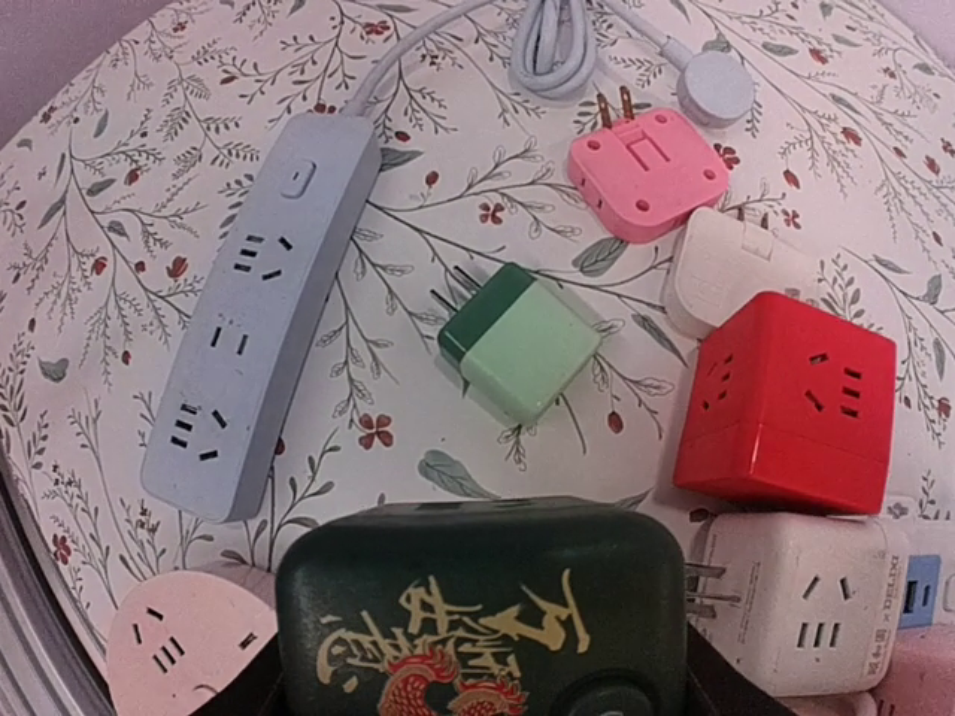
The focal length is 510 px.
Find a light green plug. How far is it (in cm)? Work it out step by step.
Location: (523, 343)
Edge pixels: (471, 295), (567, 385)
Size in the image = √((567 - 471)² + (385 - 295)²) = 132 px
True size ≈ 4.5 cm
Depth = focal length · true size / size in the image = 510 · 4.5 / 132 = 17.4 cm
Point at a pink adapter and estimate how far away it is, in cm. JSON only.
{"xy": [646, 172], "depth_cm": 20.1}
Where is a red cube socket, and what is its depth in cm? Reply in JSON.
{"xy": [791, 403], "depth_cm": 12.8}
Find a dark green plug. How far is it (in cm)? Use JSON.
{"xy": [485, 612], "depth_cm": 5.8}
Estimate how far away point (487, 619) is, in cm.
5.7
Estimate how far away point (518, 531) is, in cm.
6.3
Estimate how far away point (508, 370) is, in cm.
16.7
